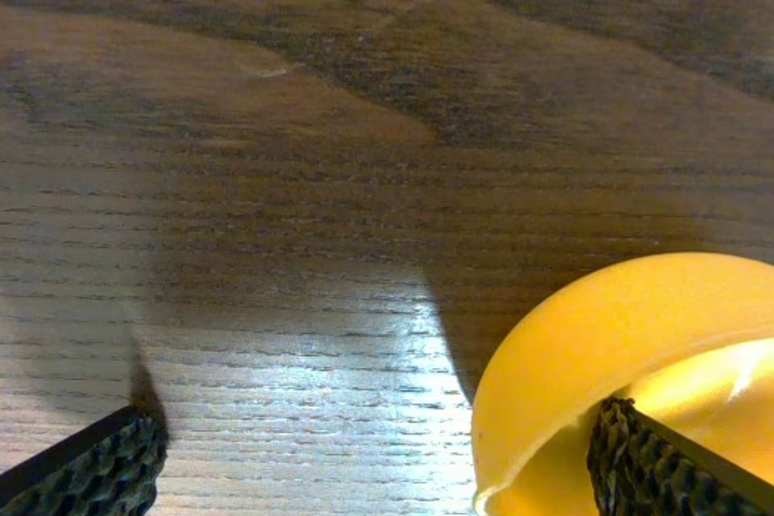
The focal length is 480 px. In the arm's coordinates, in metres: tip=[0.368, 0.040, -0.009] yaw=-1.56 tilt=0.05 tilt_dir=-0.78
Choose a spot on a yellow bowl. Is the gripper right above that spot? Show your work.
Yellow bowl: pixel (697, 331)
Going straight down, the gripper lands at: (373, 429)
Error right in the picture ~ 0.045 m
Error up in the picture ~ 0.035 m
Picture right, in the arm's axes = (cos(yaw), sin(yaw)) = (cos(-1.56), sin(-1.56)) = (0.011, -1.000)
Picture up, in the arm's axes = (-sin(yaw), cos(yaw)) = (1.000, 0.011)
Move = error right * picture right + error up * picture up = 0.045 * (0.011, -1.000) + 0.035 * (1.000, 0.011) = (0.035, -0.045) m
Goal = tip + move = (0.368, 0.040) + (0.035, -0.045) = (0.403, -0.005) m
Distance to move = sqrt(0.035**2 + (-0.045)**2) = 0.057 m
Lined up (within 0.02 m)? 0.057 >= 0.02, so no
